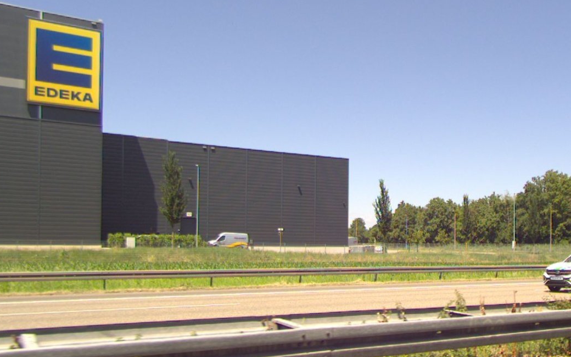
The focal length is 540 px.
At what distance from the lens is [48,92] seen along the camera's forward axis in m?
72.1

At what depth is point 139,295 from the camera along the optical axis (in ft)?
55.8

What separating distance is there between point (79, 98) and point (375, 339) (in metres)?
74.4

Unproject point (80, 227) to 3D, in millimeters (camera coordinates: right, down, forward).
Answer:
(-25479, 6106, 72199)

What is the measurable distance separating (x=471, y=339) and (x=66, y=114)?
74451 millimetres

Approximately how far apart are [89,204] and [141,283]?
54405mm

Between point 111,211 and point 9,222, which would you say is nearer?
point 9,222

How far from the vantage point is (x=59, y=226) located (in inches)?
2804

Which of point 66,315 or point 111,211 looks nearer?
point 66,315

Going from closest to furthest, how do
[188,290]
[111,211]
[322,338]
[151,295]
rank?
1. [322,338]
2. [151,295]
3. [188,290]
4. [111,211]

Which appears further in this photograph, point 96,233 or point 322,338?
point 96,233

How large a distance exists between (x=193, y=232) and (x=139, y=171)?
12.2 m

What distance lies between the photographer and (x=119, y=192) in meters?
80.0

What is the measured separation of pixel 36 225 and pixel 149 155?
17964mm

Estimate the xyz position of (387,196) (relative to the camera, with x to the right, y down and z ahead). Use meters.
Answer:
(13.62, 2.36, 70.23)

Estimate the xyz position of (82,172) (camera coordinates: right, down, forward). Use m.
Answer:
(-25.28, -0.43, 72.96)

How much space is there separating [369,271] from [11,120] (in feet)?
183

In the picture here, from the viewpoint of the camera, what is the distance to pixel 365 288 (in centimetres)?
1930

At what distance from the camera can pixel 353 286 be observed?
2062cm

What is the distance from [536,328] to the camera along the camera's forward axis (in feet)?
17.4

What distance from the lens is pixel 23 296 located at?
17.0m

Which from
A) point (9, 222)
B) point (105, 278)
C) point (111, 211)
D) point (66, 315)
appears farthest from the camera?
point (111, 211)

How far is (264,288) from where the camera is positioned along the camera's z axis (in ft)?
64.7
